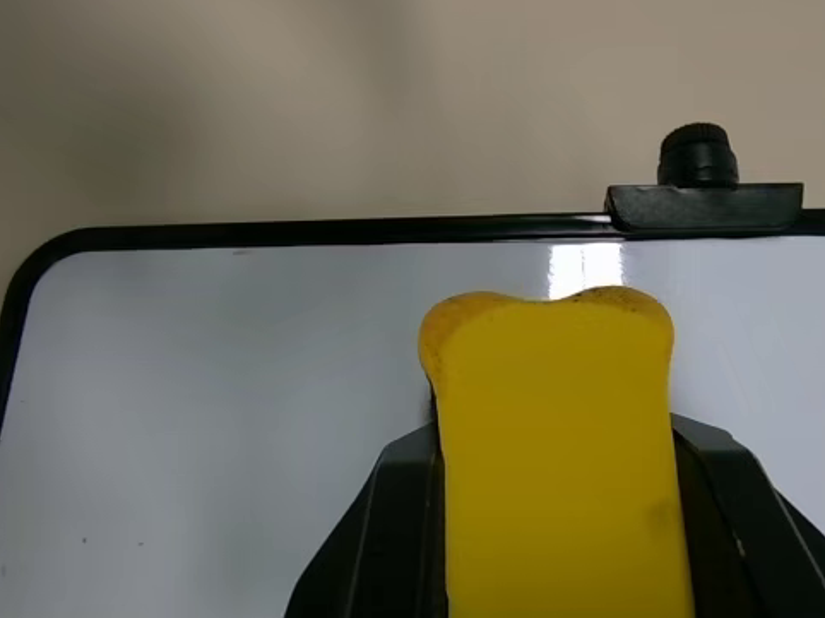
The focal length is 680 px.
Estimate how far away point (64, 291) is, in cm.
11.8
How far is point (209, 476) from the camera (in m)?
0.109
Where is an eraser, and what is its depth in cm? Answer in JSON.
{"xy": [562, 557], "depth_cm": 7.7}
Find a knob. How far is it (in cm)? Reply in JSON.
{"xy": [699, 151], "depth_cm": 11.6}
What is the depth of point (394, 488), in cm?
7.8
